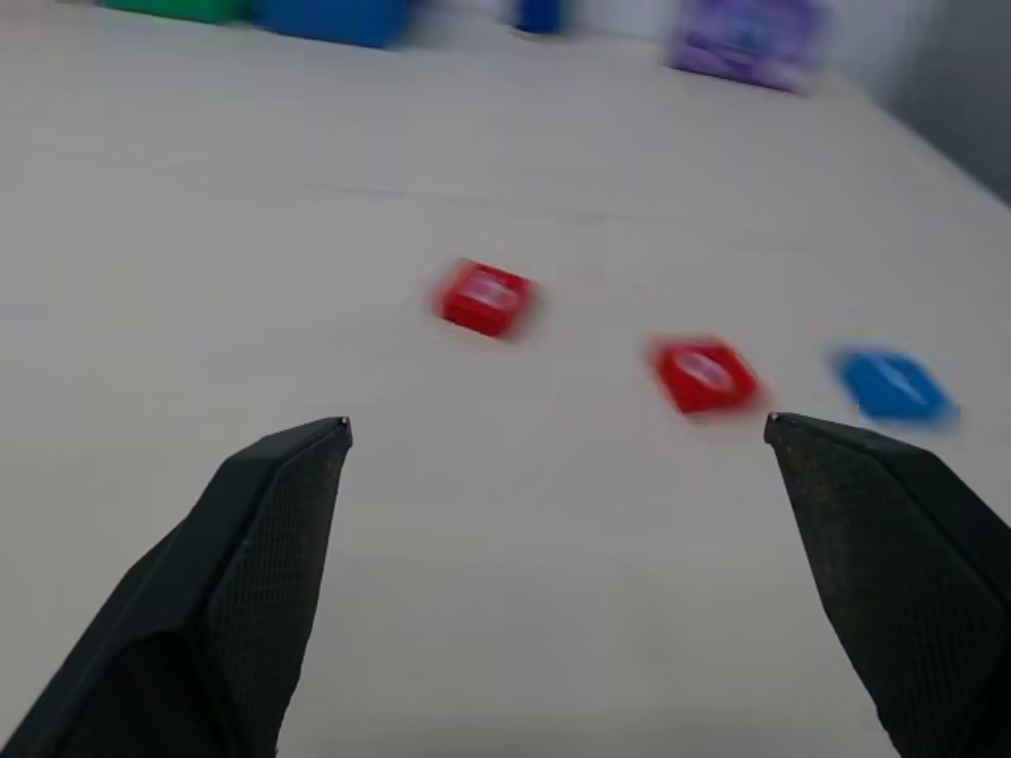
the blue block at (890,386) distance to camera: 10in
